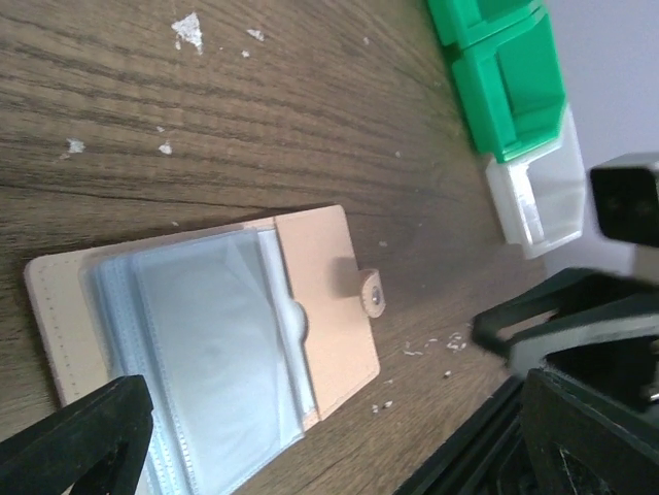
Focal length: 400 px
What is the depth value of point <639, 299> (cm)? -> about 17.9 centimetres
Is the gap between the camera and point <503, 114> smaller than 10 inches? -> no
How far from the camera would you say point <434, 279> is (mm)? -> about 332 millimetres
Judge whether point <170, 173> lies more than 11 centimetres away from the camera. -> yes
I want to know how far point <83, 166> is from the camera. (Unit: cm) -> about 13.6 centimetres
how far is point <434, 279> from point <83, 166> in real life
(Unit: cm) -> about 26.3 centimetres
